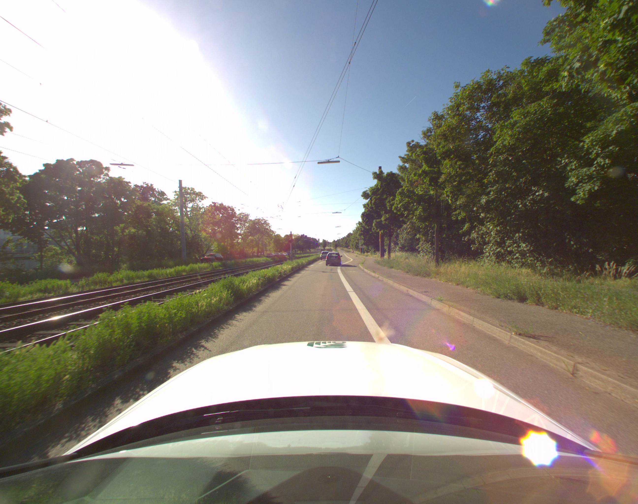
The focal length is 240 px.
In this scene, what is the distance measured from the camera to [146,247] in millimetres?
35965

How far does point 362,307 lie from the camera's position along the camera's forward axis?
21.5 ft

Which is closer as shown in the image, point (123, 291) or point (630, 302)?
point (630, 302)

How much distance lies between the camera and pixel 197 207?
39.9 meters

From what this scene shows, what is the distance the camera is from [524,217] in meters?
10.8

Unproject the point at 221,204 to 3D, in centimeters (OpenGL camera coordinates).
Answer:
(-2718, 1218, -6388)

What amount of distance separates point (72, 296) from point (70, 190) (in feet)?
68.8

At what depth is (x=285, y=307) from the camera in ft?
22.4

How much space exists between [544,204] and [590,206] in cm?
139

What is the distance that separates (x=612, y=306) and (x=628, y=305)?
583mm

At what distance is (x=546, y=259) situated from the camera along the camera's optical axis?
38.0 feet

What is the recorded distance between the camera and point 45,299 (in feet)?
27.9

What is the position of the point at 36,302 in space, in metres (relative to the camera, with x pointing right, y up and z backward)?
(-9.82, -1.75, -8.17)

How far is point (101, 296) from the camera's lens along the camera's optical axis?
9356 mm

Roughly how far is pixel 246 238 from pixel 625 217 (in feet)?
211

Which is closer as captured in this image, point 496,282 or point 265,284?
point 496,282

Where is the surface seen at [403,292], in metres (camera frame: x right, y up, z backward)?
(3.01, -1.55, -8.98)

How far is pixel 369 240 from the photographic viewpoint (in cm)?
5660

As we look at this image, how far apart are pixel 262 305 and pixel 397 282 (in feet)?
21.2

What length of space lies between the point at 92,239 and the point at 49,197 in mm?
5207

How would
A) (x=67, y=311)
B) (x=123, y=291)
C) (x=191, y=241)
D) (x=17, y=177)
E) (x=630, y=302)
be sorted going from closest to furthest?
(x=630, y=302), (x=67, y=311), (x=123, y=291), (x=17, y=177), (x=191, y=241)

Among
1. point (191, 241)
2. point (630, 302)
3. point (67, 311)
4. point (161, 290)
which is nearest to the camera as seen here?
point (630, 302)

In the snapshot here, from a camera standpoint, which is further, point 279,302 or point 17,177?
point 17,177
